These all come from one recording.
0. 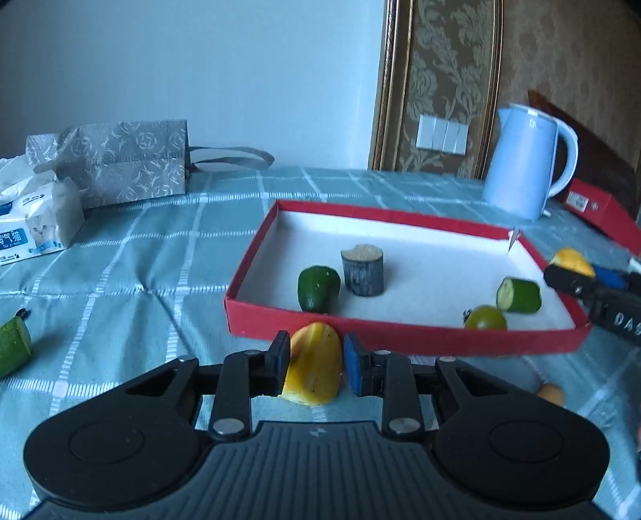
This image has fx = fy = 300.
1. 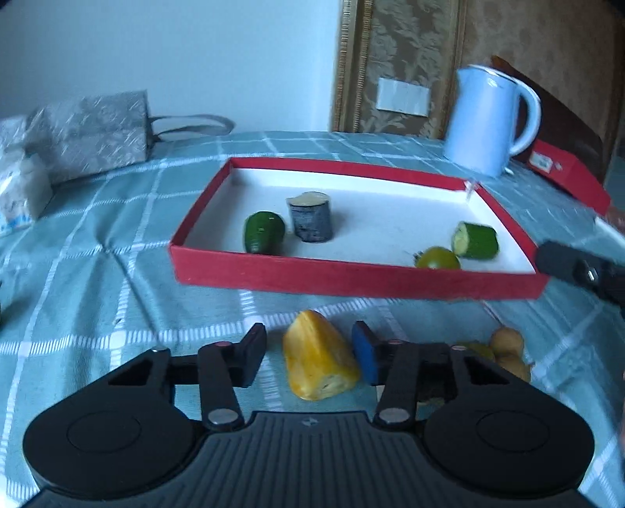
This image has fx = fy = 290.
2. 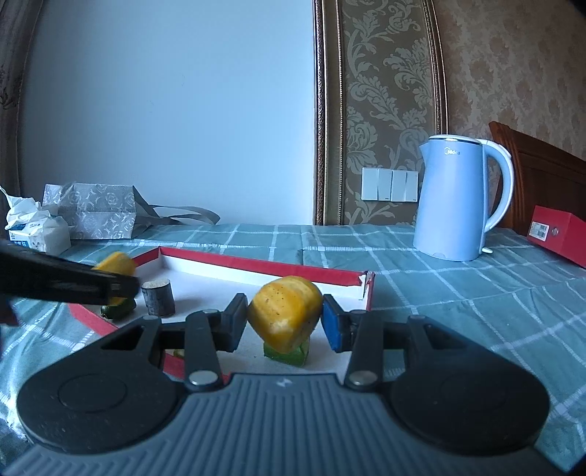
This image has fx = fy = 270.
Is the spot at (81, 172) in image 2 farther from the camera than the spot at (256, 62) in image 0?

yes

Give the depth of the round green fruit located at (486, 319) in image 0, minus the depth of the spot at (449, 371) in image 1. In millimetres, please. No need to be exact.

116

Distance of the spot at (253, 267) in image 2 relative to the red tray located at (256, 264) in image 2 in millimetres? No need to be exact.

6

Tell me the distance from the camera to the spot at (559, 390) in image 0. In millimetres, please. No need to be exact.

146

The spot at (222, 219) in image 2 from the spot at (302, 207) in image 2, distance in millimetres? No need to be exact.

241

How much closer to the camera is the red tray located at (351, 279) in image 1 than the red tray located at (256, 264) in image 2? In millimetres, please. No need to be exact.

165

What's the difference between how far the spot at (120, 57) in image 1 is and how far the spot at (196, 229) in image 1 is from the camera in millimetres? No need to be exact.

221

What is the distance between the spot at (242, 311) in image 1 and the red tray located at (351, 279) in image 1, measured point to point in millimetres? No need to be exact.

75

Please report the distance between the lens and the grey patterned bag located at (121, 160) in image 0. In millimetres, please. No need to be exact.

363

